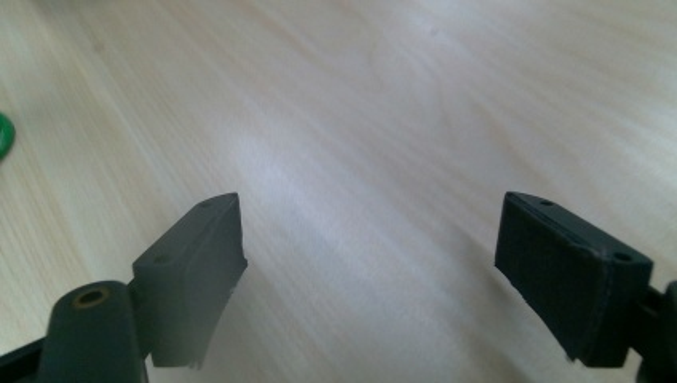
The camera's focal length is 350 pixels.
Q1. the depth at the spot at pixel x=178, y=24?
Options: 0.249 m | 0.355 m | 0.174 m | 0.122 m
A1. 0.174 m

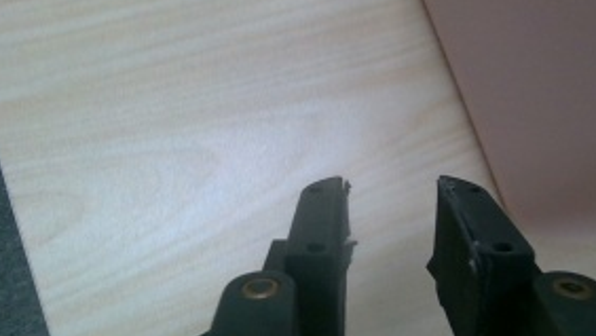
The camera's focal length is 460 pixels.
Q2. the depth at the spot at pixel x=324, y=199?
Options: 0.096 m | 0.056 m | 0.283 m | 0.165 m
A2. 0.096 m

